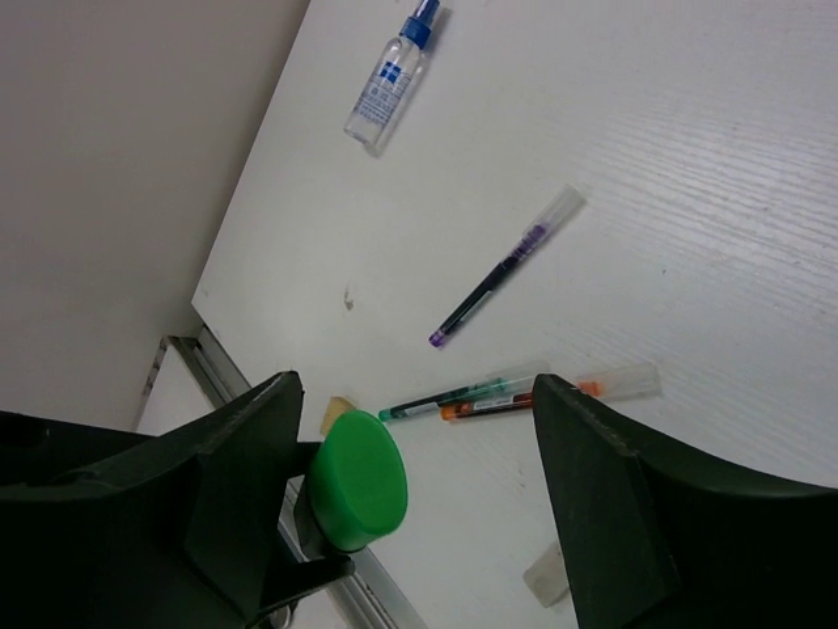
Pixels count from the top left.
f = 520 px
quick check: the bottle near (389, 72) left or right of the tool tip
The answer is left.
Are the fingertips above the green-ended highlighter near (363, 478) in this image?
Yes.
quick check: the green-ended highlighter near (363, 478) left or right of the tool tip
The answer is left.
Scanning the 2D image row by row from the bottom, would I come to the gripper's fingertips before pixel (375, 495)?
No.
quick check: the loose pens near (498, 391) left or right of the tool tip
The answer is right.
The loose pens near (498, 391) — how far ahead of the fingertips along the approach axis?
9.4 cm or so.
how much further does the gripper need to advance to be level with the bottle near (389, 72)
The bottle near (389, 72) is 34.2 cm ahead.
